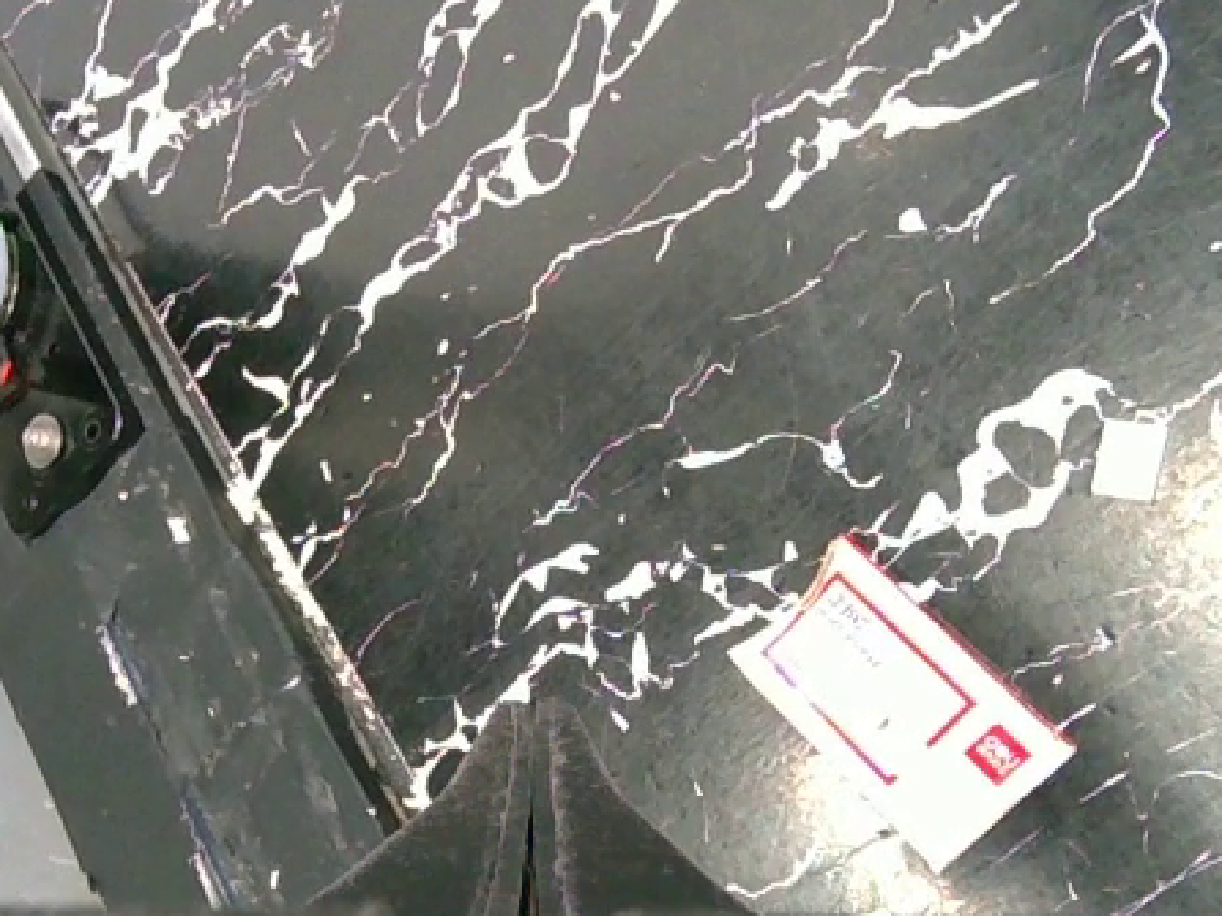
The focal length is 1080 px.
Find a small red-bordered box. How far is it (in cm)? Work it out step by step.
Position in the image: (862, 671)
Edge pixels: (801, 603), (1008, 810)
Size in pixels = sqrt((1008 - 801)^2 + (810 - 603)^2) = 293 px
Real size ≈ 6.2 cm
Depth = focal length * real size / size in pixels = 1080 * 6.2 / 293 = 22.9 cm
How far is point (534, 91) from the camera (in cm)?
30.6
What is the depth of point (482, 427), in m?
0.307
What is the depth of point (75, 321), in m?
0.386
